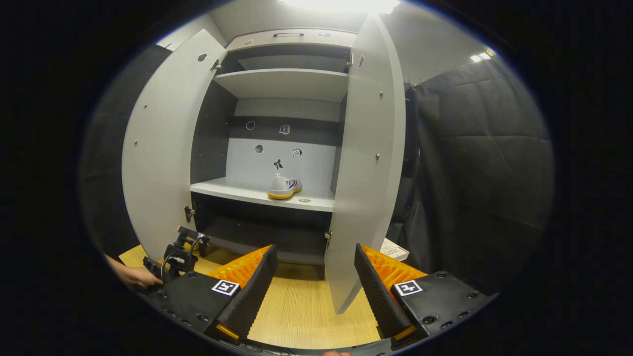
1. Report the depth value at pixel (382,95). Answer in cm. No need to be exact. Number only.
17
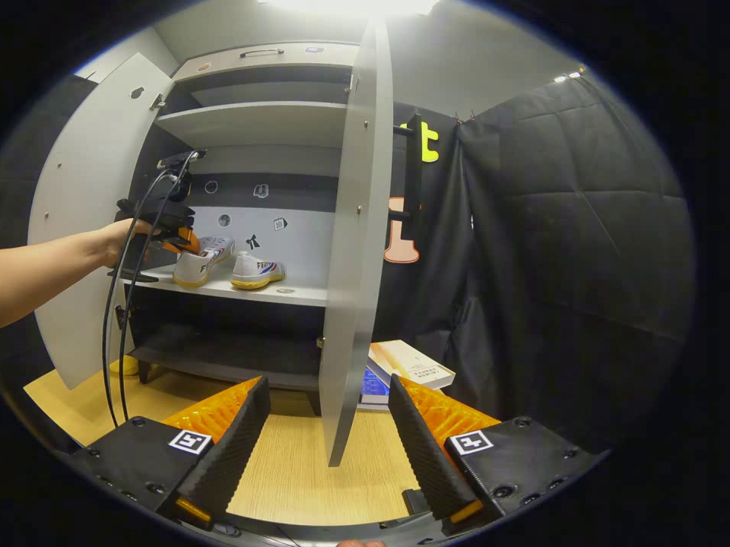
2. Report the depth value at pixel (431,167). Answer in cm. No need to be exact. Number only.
102
